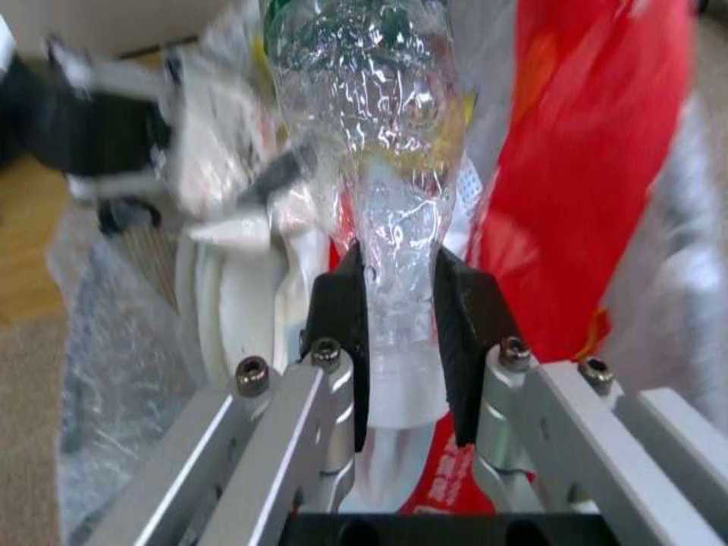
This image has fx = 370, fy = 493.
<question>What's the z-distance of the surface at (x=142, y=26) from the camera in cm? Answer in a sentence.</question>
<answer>The z-distance from the camera to the surface at (x=142, y=26) is 83.1 centimetres.</answer>
